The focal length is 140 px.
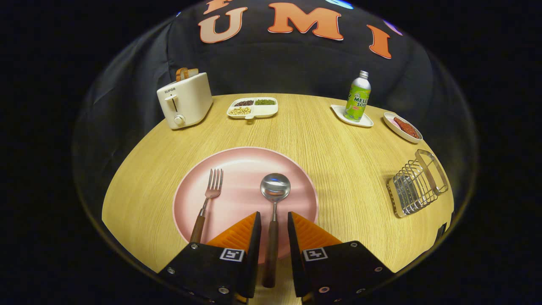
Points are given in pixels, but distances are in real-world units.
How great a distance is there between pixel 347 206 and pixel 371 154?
169 mm

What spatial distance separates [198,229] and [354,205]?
0.723 feet

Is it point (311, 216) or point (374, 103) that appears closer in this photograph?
point (311, 216)

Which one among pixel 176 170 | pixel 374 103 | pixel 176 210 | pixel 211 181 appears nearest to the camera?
pixel 176 210

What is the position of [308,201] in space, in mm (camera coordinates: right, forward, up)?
(45, 172, -66)

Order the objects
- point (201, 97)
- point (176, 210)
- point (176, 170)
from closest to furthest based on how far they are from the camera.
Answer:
point (176, 210) → point (176, 170) → point (201, 97)

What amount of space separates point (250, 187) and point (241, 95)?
1.762 feet

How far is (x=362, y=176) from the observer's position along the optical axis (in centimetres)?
22.1

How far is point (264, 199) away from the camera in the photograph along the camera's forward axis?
0.188 meters

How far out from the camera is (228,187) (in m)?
0.202

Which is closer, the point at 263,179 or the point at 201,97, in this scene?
the point at 263,179

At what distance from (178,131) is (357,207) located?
48.4 centimetres

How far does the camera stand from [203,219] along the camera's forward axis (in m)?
0.144

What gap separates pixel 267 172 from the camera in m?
0.223

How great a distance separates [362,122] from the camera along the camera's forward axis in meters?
0.369

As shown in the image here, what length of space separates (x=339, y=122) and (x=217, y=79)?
2.248 feet

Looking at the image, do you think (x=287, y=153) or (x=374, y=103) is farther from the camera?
(x=374, y=103)

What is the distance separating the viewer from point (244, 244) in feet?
0.272

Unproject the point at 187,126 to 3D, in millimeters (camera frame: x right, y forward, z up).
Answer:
(-270, 361, 112)

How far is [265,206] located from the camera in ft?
0.585

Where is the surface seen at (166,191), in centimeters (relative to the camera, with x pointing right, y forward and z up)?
(-19.7, 18.9, -7.0)

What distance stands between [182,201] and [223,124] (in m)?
0.268

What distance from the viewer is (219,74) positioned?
584 millimetres
